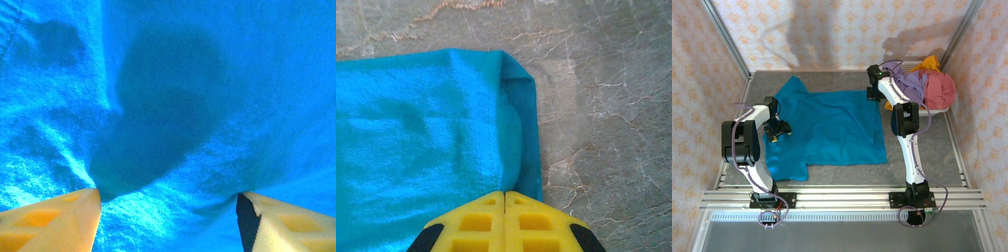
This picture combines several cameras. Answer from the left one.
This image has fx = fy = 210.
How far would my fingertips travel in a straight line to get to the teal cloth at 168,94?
~0.050 m
